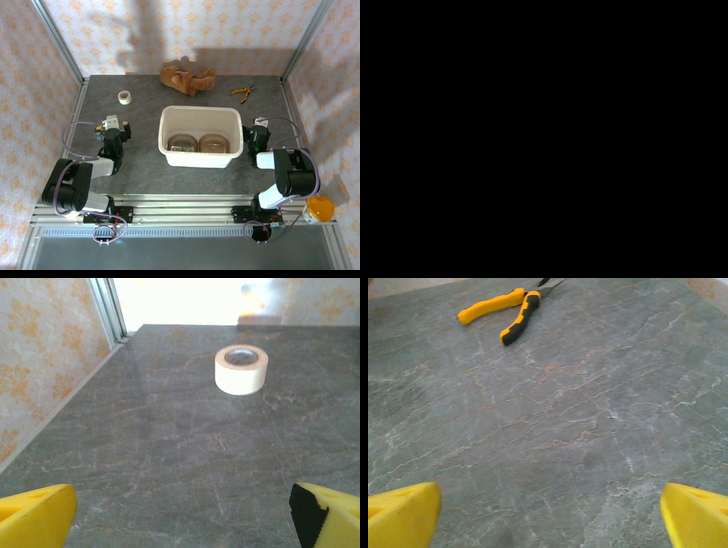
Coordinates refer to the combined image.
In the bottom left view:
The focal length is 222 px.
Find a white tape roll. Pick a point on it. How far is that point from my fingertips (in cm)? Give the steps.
Where the fingertips would meet: at (180, 495), depth ~ 9.4 cm
White tape roll: at (242, 369), depth ~ 26.7 cm
Forward = object depth - fingertip depth = 26.7 - 9.4 = 17.3 cm
Right of the fingertips ~ 7.7 cm
Down from the fingertips ~ -8.8 cm
Straight-line distance = sqrt(forward**2 + right**2 + down**2) = sqrt(17.3**2 + 7.7**2 + (-8.8)**2) = 20.9 cm
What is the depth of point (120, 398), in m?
0.311
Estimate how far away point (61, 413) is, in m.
0.303
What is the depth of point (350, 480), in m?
0.189
